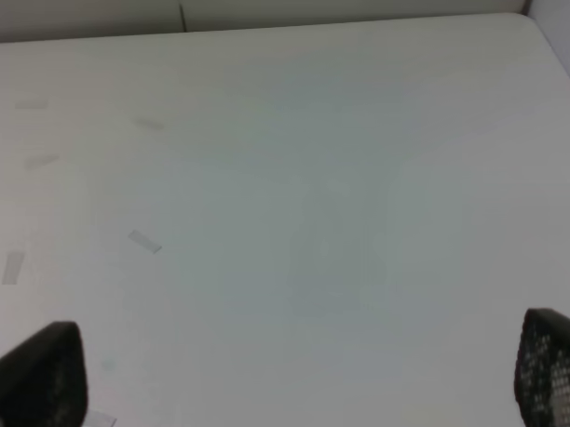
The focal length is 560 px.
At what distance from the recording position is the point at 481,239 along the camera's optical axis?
448mm

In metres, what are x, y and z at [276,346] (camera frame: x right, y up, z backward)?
(-0.006, -0.094, -0.397)

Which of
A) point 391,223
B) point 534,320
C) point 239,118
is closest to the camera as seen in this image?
point 534,320

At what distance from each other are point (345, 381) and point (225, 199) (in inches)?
7.56

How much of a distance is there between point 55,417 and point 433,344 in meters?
0.327

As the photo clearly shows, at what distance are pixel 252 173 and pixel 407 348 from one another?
0.210 m

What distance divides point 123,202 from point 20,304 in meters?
0.117

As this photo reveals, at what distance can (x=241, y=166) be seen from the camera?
516mm

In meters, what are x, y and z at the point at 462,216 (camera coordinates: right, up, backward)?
(0.146, -0.002, -0.464)

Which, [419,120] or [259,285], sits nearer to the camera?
[259,285]

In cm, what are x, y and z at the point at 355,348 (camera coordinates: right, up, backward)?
(4.9, -9.4, -39.3)

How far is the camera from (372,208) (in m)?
0.475

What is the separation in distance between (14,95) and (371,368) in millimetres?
471

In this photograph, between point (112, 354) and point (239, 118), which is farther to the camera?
point (239, 118)

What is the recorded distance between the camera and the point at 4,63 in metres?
0.642

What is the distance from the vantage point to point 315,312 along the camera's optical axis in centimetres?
41.3

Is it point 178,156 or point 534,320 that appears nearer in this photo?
point 534,320

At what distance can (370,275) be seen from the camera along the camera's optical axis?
431 millimetres

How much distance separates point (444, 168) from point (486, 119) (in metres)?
0.081

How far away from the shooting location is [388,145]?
0.524 metres

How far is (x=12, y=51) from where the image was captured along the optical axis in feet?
2.155

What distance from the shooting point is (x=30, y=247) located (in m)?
0.467

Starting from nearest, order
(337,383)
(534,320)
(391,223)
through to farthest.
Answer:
(534,320), (337,383), (391,223)
